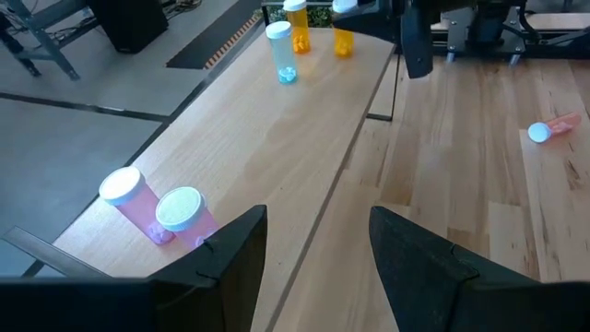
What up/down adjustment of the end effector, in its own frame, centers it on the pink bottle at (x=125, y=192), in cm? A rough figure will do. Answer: down: 2
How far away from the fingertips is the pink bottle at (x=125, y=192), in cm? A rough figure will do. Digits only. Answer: 14
